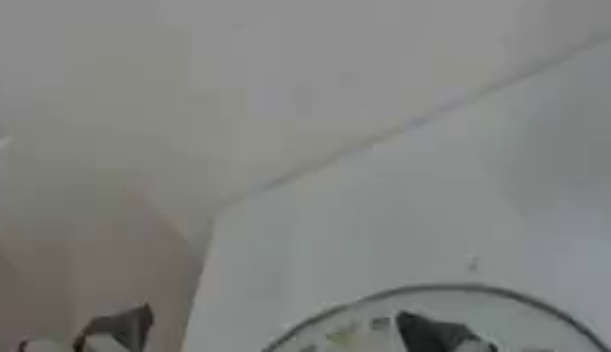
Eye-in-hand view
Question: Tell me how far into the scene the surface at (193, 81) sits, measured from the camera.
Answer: I'd say 27.9 inches.

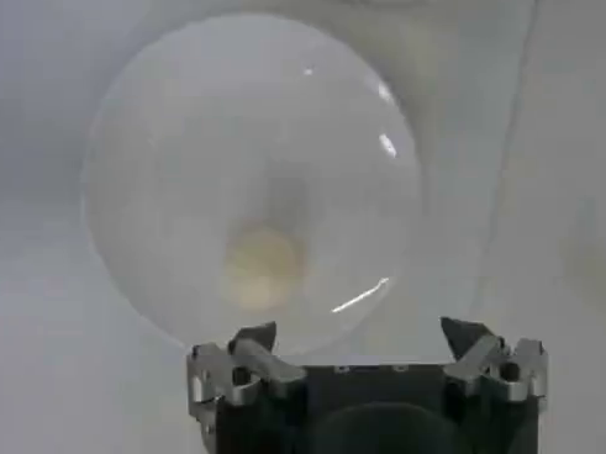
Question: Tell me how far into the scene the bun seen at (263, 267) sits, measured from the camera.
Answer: I'd say 15.7 inches.

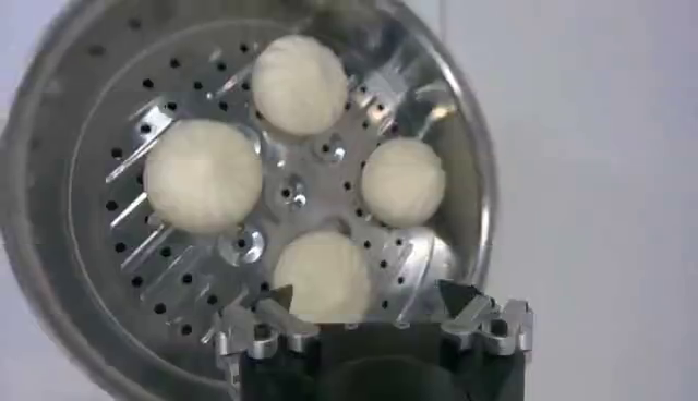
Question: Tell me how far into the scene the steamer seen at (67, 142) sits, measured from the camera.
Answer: I'd say 8.5 inches.

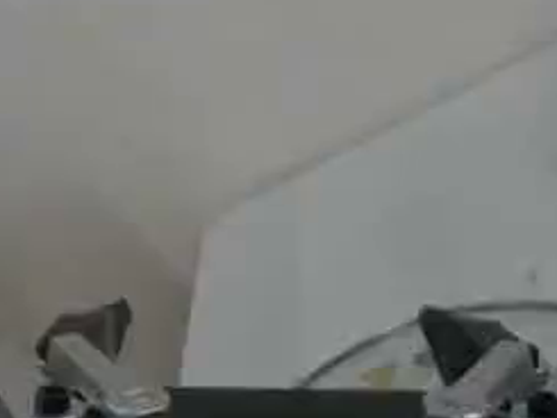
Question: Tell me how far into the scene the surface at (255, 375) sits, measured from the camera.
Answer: I'd say 20.3 inches.

